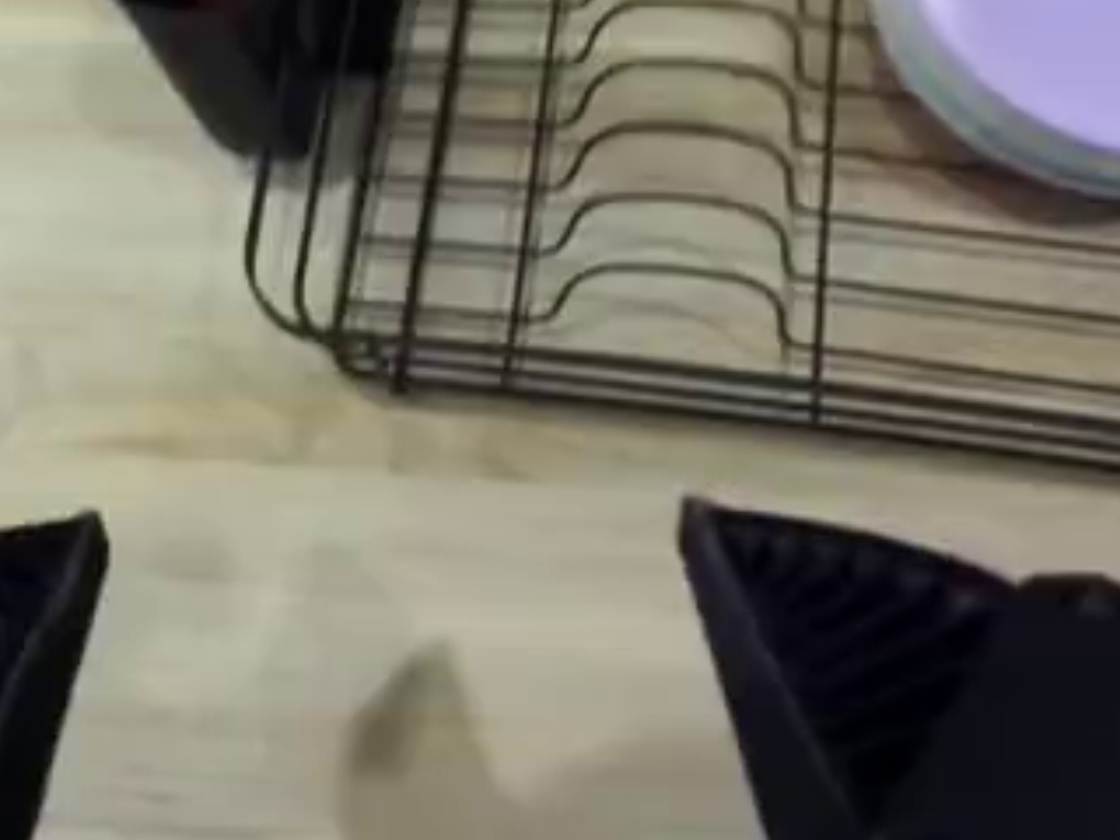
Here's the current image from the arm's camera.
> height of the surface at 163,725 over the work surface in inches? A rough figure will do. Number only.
0
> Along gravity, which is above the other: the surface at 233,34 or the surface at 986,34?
surface at 233,34
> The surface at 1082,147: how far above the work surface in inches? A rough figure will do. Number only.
3
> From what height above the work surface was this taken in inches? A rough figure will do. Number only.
18
